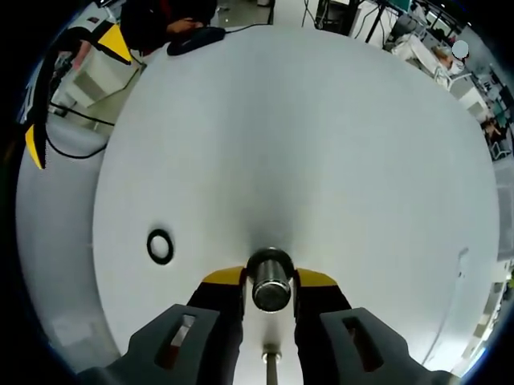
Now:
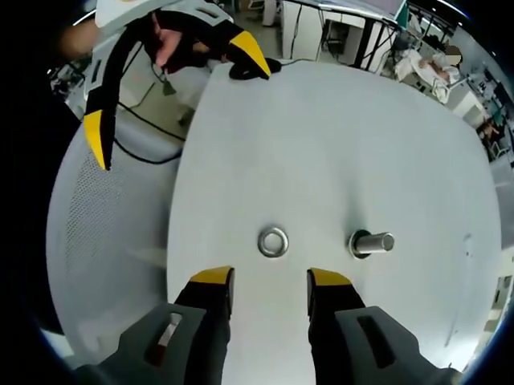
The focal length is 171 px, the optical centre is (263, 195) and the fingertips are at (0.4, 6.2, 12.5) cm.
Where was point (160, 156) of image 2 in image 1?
[89, 149]
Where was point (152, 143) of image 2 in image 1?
[82, 139]
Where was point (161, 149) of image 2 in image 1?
[91, 143]
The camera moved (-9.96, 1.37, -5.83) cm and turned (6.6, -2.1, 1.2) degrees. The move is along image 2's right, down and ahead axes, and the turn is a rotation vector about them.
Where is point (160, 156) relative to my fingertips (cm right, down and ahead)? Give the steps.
In image 1: (89, 149)
Lens distortion: too large to triangulate
Depth ≈ 21.5 cm
Right of the camera ≈ -15.4 cm
Down from the camera ≈ -5.8 cm
Offset = (right, down, depth) − fingertips = (-15.4, -5.8, 21.5) − (0.4, 6.2, 12.5) = (-15.8, -12.0, 9.0) cm
Would the fingertips close on that exact spot? no
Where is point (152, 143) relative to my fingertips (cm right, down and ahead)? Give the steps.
In image 1: (82, 139)
Lens distortion: too large to triangulate
Depth ≈ 20.0 cm
Right of the camera ≈ -16.2 cm
Down from the camera ≈ -7.4 cm
Offset = (right, down, depth) − fingertips = (-16.2, -7.4, 20.0) − (0.4, 6.2, 12.5) = (-16.6, -13.6, 7.5) cm
Would the fingertips close on that exact spot? no
